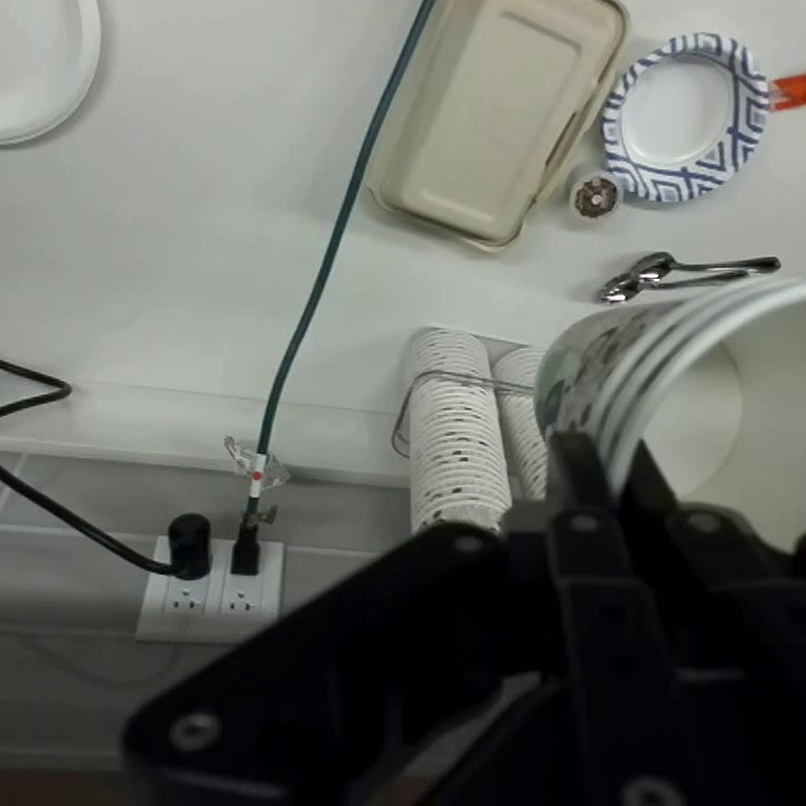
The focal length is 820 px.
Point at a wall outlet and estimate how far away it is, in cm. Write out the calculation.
Position in the image: (216, 608)
Opposite edges: (145, 588), (280, 594)
Apparent span = sqrt((280 - 145)^2 + (594 - 588)^2) = 135 px
Physical span: about 11.6 cm
Depth = focal length * physical span / apparent span = 820 * 11.6 / 135 = 70.5 cm
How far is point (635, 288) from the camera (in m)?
0.877
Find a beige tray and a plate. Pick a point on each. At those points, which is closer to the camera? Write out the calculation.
Beige tray: pixel (514, 59), depth: about 65.2 cm
Plate: pixel (689, 102), depth: about 75.5 cm
Compare the depths: 65.2 < 75.5
Closer to the camera: beige tray
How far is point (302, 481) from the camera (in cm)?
88.5
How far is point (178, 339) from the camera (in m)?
0.881
